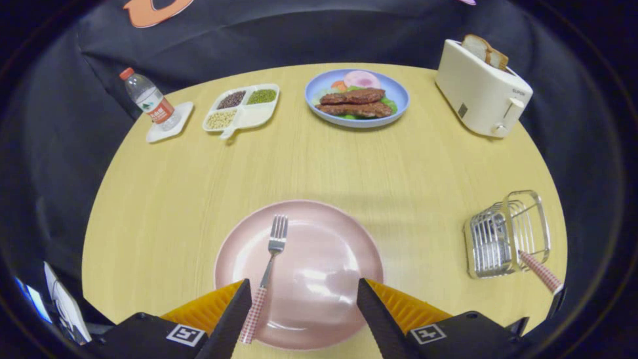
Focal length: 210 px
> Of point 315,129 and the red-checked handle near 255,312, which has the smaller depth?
The red-checked handle near 255,312
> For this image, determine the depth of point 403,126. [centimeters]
36.4 cm
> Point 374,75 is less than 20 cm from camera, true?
No
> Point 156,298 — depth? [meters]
0.211 m
